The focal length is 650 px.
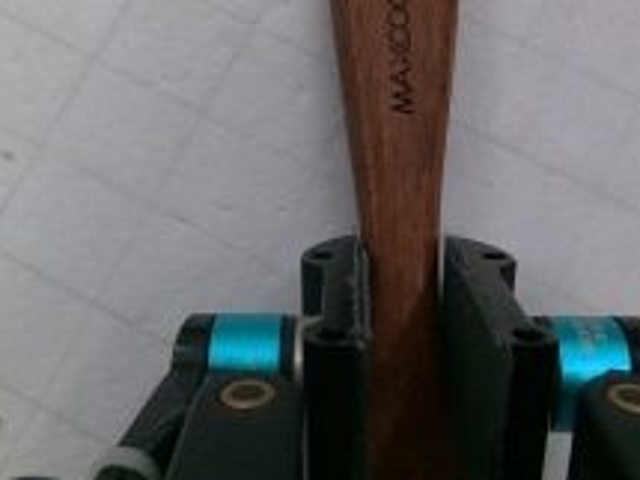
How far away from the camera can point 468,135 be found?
0.120 m

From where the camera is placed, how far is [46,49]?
127 mm

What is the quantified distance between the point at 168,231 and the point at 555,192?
71 millimetres

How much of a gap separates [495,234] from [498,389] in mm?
50

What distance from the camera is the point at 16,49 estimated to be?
0.127 m

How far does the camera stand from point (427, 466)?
87mm

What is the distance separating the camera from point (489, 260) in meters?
0.089

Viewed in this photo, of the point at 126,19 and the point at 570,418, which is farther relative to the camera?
the point at 126,19

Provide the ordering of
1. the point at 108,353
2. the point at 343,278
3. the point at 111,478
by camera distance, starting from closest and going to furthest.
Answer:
the point at 111,478, the point at 343,278, the point at 108,353

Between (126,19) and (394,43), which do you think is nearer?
(394,43)

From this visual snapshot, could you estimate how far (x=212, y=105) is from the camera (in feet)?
0.404

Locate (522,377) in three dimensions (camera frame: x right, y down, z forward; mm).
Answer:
(22, 15, 70)

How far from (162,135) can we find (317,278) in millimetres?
51

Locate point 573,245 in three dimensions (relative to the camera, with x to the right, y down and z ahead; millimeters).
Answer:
(46, 1, 116)

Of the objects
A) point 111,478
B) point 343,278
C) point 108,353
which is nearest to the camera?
point 111,478

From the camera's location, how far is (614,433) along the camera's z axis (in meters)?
0.061

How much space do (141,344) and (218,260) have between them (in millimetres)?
20

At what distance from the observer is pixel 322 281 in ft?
0.284

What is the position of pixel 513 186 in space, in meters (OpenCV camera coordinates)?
(0.036, -0.010, 0.118)

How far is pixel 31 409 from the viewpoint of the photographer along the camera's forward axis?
113 millimetres

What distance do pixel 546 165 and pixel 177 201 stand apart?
6.8 centimetres

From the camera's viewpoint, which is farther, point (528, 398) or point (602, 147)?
point (602, 147)
